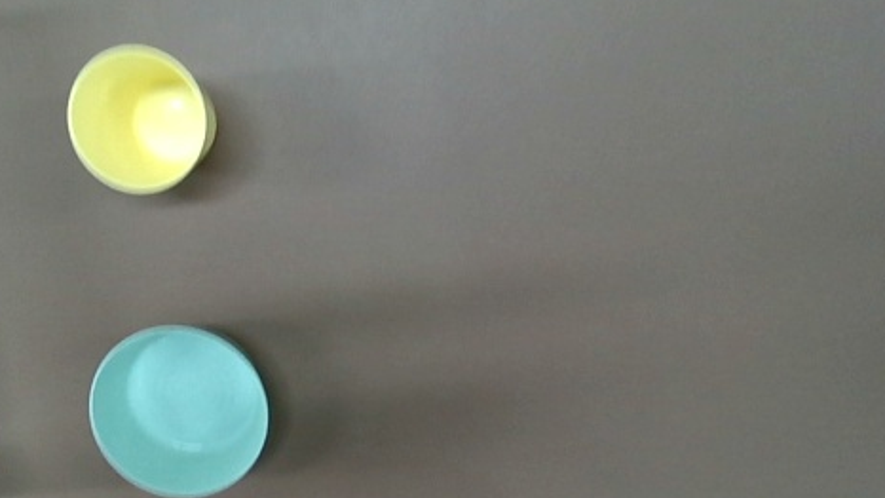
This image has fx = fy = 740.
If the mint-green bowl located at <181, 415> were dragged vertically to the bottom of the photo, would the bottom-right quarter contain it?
no

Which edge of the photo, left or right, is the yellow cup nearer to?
left

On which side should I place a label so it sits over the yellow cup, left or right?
left

